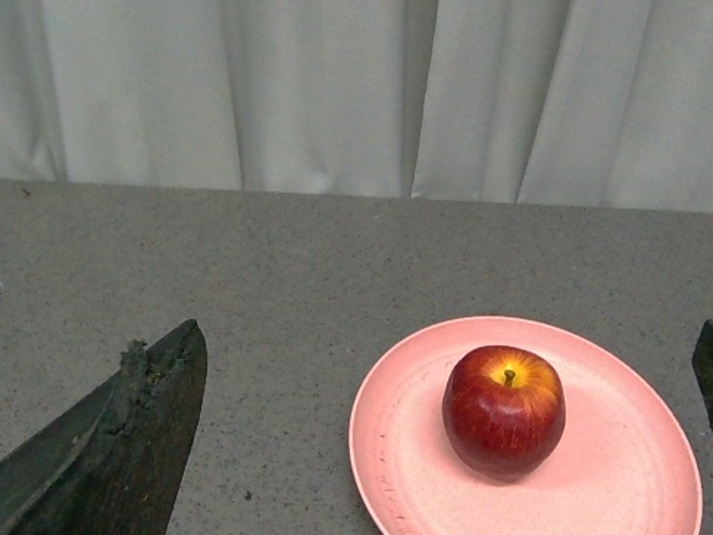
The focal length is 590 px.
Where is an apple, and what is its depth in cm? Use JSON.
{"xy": [503, 396], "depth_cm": 35.5}
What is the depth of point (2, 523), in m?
0.06
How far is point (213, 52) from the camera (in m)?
0.61
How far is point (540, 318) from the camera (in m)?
0.54
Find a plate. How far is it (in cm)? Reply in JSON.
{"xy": [612, 506], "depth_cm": 37.5}
